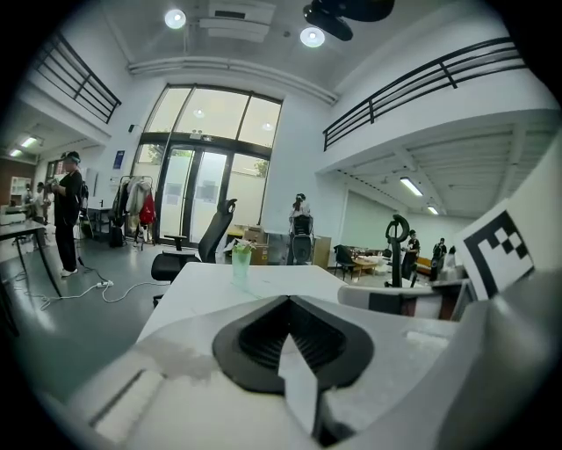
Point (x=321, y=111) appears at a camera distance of 3.00 meters.
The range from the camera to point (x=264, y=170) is 3.09 meters.
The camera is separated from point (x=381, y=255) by 4.35 meters.
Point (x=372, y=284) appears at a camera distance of 2.94 meters.
